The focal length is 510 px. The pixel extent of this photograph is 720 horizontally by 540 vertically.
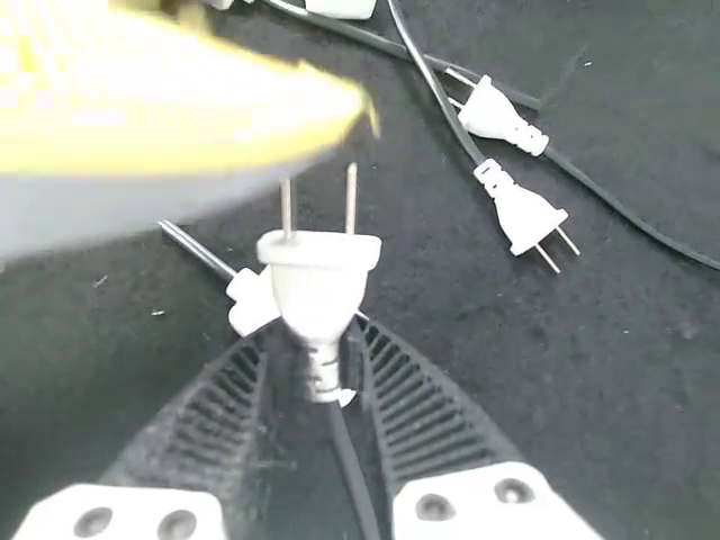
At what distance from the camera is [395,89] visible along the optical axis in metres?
0.22

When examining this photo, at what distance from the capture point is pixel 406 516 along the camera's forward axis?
69 mm

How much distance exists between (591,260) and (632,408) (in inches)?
2.33

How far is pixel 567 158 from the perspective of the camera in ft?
0.73

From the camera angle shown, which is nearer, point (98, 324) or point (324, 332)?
point (324, 332)

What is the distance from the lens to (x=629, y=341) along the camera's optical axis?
0.20 m

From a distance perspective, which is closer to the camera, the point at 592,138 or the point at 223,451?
the point at 223,451

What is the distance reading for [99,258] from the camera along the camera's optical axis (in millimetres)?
177

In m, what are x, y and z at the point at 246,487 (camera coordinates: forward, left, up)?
(0.077, 0.016, -0.034)

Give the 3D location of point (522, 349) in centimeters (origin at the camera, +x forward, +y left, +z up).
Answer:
(19.4, -6.4, -3.3)

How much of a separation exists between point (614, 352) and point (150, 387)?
17.2 centimetres

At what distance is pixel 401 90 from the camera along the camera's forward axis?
0.714 feet

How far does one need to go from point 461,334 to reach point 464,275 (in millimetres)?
23

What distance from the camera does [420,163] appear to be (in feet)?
0.69

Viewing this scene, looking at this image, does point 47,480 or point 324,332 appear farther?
point 47,480

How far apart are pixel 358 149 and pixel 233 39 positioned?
2.69 inches

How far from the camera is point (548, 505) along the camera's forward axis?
0.07 metres

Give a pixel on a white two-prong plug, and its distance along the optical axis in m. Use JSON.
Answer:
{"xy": [318, 270], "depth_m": 0.100}
